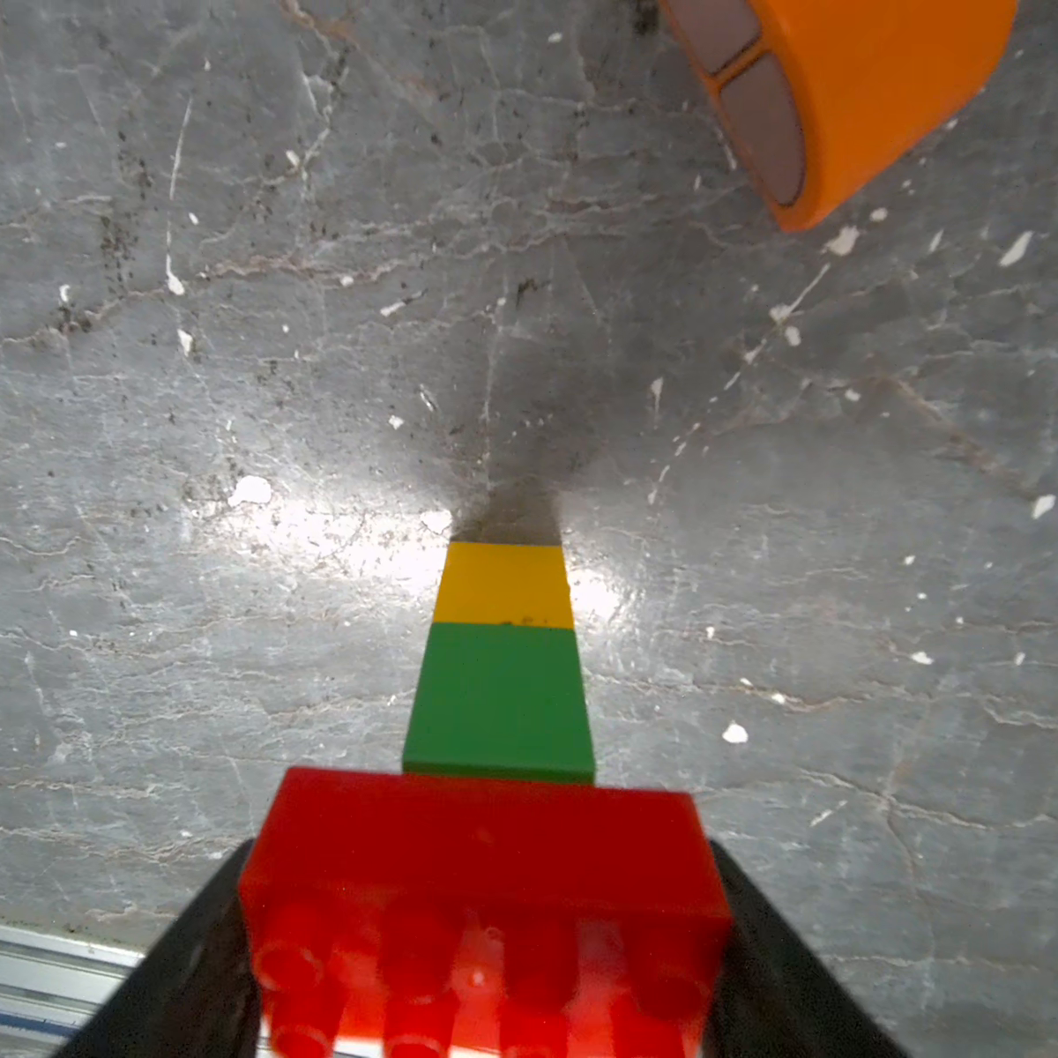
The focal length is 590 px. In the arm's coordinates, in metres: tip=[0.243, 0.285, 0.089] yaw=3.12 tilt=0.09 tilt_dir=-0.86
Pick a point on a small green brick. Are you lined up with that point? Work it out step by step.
Small green brick: at (502, 703)
Where the gripper would land: (489, 868)
Error right in the picture ≈ 0.001 m
Error up in the picture ≈ 0.013 m
Picture right, in the arm's axes = (cos(yaw), sin(yaw)) = (cos(3.12), sin(3.12)) = (-1.000, 0.022)
Picture up, in the arm's axes = (-sin(yaw), cos(yaw)) = (-0.022, -1.000)
Move = error right × picture right + error up × picture up = 0.001 × (-1.000, 0.022) + 0.013 × (-0.022, -1.000) = (-0.001, -0.013) m
New position = tip + move = (0.243, 0.285) + (-0.001, -0.013) = (0.242, 0.272) m
Length of the move = √((-0.001)² + (-0.013)²) = 0.013 m
Lined up (within 0.02 m)? 0.013 < 0.02, so yes
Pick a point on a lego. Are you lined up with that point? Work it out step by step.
Lego: at (502, 916)
Where the gripper would land: (489, 868)
Error right in the picture ≈ 0.003 m
Error up in the picture ≈ 0.010 m (as if seen from straight overhead; perspective puts the point's pixel below the landing spot)
Picture right, in the arm's axes = (cos(yaw), sin(yaw)) = (cos(3.12), sin(3.12)) = (-1.000, 0.022)
Picture up, in the arm's axes = (-sin(yaw), cos(yaw)) = (-0.022, -1.000)
Move = error right × picture right + error up × picture up = 0.003 × (-1.000, 0.022) + 0.010 × (-0.022, -1.000) = (-0.003, -0.010) m
New position = tip + move = (0.243, 0.285) + (-0.003, -0.010) = (0.240, 0.275) m
Length of the move = √((-0.003)² + (-0.010)²) = 0.010 m
Lined up (within 0.02 m)? 0.010 < 0.02, so yes
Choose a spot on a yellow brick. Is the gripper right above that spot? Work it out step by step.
Yellow brick: at (502, 582)
Where the gripper would land: (489, 868)
Error right in the picture ≈ 0.000 m
Error up in the picture ≈ 0.016 m
Picture right, in the arm's axes = (cos(yaw), sin(yaw)) = (cos(3.12), sin(3.12)) = (-1.000, 0.022)
Picture up, in the arm's axes = (-sin(yaw), cos(yaw)) = (-0.022, -1.000)
Move = error right × picture right + error up × picture up = 0.000 × (-1.000, 0.022) + 0.016 × (-0.022, -1.000) = (0.000, -0.016) m
New position = tip + move = (0.243, 0.285) + (0.000, -0.016) = (0.243, 0.269) m
Length of the move = √(0.000² + (-0.016)²) = 0.016 m
Lined up (within 0.02 m)? 0.016 < 0.02, so yes
